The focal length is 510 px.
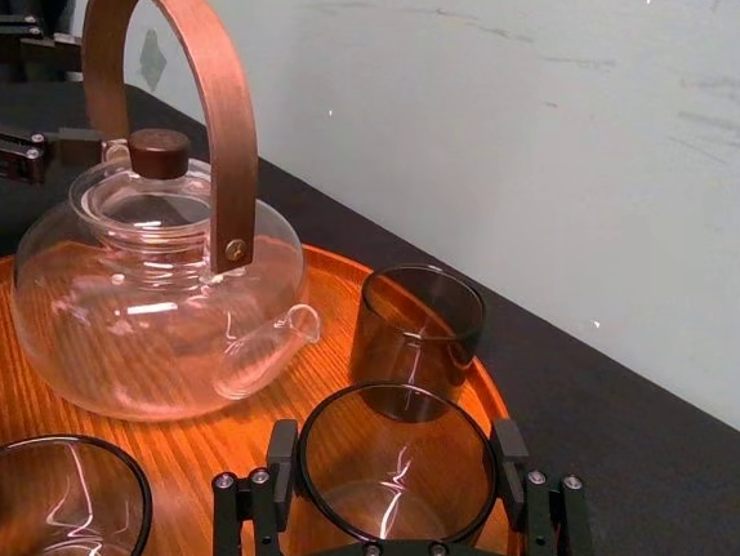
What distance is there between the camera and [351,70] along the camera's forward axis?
1.489ft

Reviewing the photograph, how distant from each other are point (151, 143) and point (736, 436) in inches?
14.33

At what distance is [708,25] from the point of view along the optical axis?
0.27 m

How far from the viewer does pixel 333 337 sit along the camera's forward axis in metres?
0.32

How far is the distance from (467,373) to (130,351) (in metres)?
0.17

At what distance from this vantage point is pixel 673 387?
33.5 cm

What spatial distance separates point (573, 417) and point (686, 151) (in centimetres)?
16.9

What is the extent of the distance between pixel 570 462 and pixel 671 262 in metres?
0.14

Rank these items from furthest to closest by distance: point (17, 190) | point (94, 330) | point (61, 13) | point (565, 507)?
1. point (61, 13)
2. point (17, 190)
3. point (94, 330)
4. point (565, 507)

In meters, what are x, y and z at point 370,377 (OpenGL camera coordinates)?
(0.000, -0.053, -0.269)

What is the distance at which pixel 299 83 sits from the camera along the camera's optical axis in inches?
19.89

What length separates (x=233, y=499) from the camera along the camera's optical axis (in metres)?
0.15

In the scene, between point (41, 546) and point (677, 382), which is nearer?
point (41, 546)

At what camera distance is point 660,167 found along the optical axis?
304 mm

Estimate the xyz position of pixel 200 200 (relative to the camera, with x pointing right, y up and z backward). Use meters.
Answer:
(-0.078, 0.036, -0.235)

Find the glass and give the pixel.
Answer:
[395, 483]

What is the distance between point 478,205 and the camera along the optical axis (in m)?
0.40

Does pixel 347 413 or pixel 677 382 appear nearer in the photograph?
pixel 347 413
